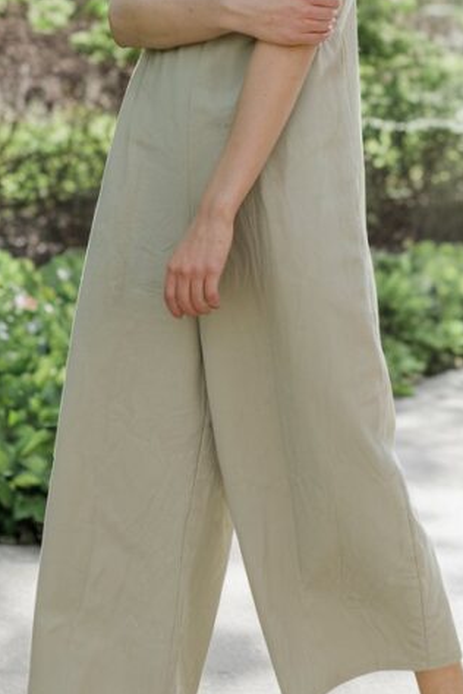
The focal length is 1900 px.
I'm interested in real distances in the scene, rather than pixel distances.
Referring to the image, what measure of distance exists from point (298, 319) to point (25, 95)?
625 cm

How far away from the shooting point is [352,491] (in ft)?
9.53

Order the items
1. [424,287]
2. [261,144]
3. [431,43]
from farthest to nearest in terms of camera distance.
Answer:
[431,43] → [424,287] → [261,144]

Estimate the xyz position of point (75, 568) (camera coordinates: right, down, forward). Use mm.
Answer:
(-244, 346, 3015)

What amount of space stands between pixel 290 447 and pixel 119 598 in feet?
1.20

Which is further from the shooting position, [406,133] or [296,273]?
[406,133]

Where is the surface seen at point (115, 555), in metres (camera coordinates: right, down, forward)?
(-0.18, 0.32, 3.01)

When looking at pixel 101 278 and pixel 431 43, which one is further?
pixel 431 43

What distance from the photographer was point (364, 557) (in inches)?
116

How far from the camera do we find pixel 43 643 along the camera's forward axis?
3039 millimetres

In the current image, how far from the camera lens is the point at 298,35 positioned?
2766 mm

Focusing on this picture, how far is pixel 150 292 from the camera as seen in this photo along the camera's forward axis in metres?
2.91

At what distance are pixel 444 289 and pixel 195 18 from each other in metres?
5.31

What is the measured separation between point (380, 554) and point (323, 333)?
359mm

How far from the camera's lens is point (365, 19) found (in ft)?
27.0

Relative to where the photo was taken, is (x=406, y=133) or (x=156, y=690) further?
(x=406, y=133)

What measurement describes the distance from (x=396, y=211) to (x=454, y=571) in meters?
5.34

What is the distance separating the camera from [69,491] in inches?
118

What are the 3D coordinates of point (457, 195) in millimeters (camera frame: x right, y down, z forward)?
(1205, -805, 10089)

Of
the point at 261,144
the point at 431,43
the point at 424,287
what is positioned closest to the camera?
the point at 261,144

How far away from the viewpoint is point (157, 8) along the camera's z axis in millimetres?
2898

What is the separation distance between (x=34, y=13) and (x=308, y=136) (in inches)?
213

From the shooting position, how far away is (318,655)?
3014 mm
